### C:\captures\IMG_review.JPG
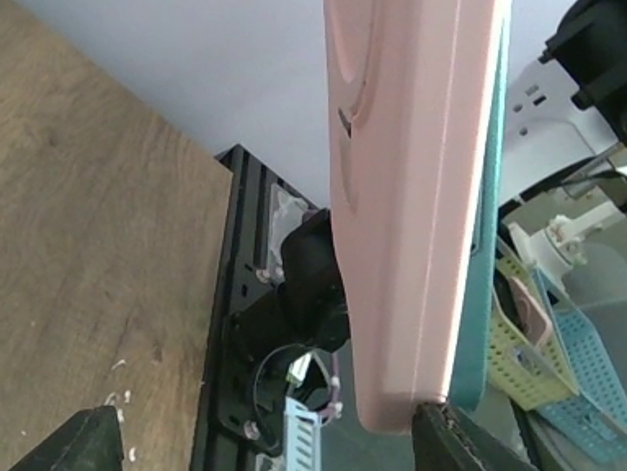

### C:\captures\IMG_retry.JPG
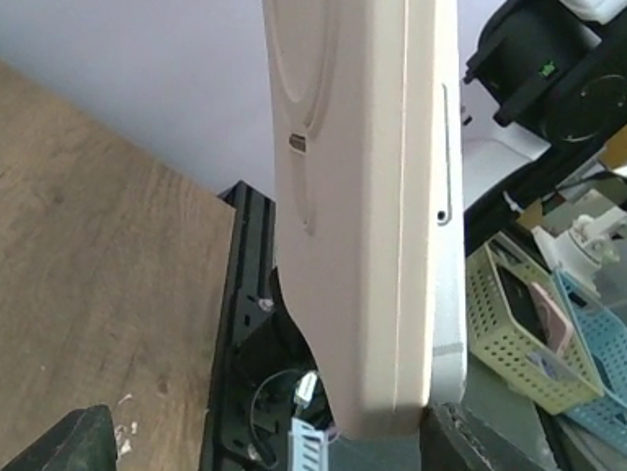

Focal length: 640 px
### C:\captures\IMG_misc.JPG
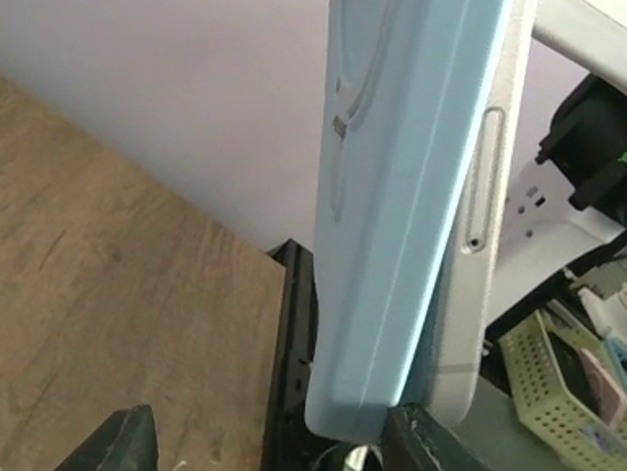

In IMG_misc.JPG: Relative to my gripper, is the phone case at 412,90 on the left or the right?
right
